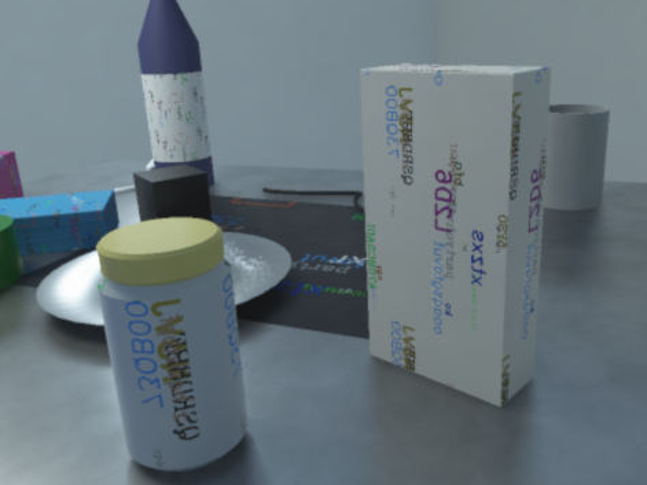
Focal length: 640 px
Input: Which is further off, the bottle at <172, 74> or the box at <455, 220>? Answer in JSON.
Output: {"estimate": "bottle"}
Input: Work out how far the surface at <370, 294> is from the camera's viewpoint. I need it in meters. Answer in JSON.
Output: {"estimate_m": 0.397}
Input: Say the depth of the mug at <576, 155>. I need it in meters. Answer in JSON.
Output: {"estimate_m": 0.664}
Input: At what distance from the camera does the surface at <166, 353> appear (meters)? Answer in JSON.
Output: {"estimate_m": 0.291}
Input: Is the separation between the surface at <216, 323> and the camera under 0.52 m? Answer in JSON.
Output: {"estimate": true}
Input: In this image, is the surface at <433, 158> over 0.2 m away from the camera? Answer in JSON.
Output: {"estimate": true}
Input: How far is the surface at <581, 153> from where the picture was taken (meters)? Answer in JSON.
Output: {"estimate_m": 0.662}
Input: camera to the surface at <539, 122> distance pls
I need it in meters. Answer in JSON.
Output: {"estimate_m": 0.316}
